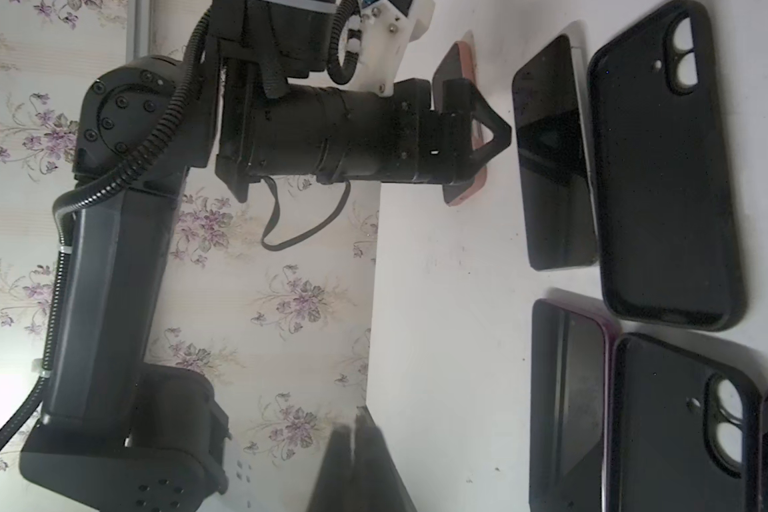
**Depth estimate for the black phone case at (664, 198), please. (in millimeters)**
The black phone case at (664, 198) lies at roughly 232 millimeters from the camera.

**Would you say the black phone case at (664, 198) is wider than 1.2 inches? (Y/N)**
Y.

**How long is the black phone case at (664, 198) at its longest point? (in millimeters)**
The longest side of the black phone case at (664, 198) is approximately 154 millimeters.

